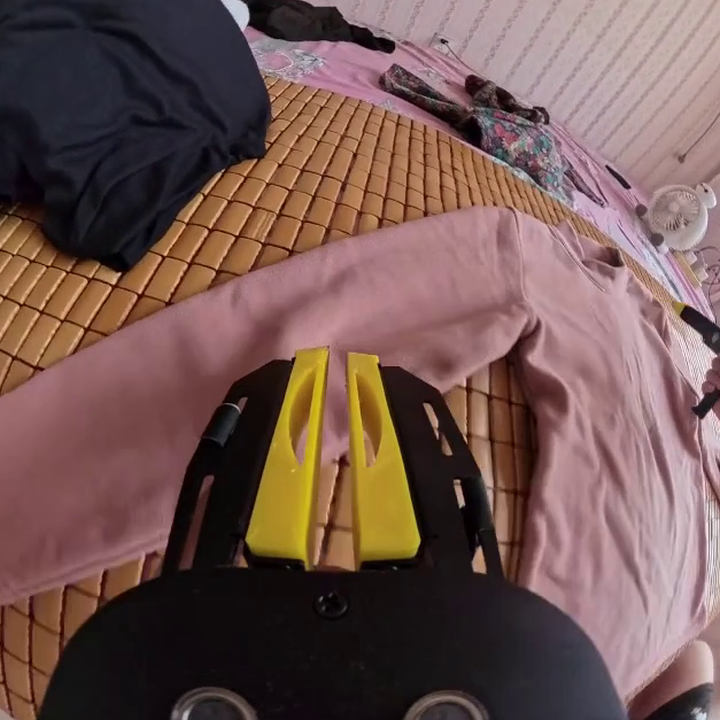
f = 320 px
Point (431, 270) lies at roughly 31 centimeters from the camera.
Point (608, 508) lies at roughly 27 centimeters from the camera.
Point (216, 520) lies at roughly 6 centimeters from the camera.
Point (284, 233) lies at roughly 28 centimeters from the camera.
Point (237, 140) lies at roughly 30 centimeters from the camera.
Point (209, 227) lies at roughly 26 centimeters from the camera.
